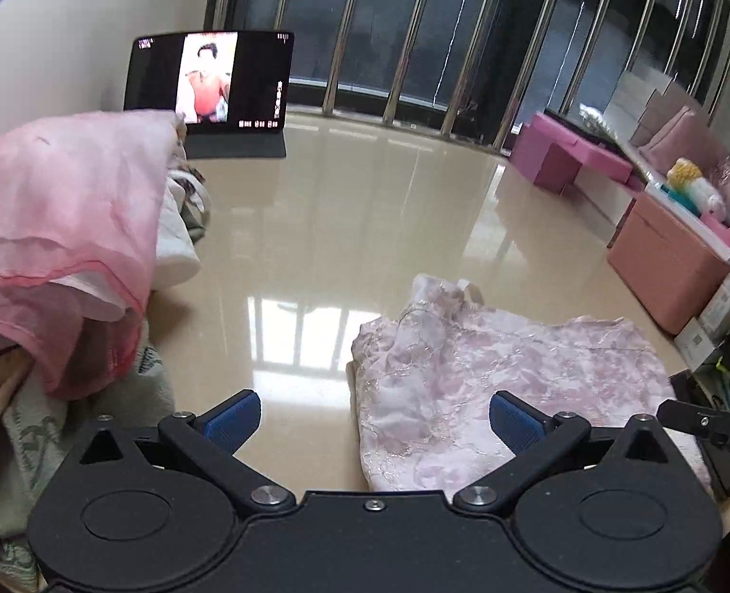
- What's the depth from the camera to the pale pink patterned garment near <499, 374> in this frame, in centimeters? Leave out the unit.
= 20.7
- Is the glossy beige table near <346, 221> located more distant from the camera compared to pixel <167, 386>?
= Yep.
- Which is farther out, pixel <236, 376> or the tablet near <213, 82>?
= tablet near <213, 82>
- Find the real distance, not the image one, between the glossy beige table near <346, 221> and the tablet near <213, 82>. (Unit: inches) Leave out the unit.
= 15.3
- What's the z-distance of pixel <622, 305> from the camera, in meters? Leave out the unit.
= 0.384
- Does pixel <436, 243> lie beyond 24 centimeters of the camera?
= Yep.
